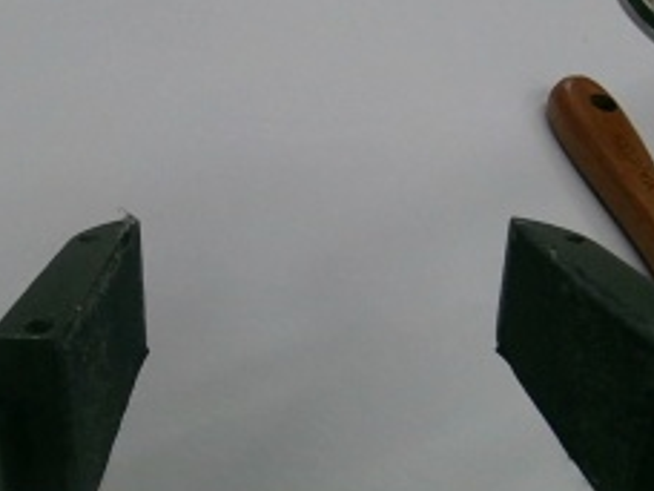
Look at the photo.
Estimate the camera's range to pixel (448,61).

Approximately 0.249 metres.

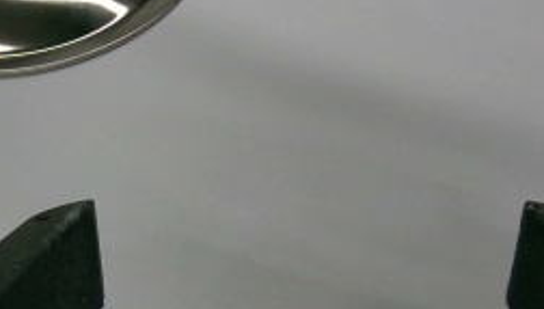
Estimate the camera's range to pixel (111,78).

Approximately 0.167 metres.

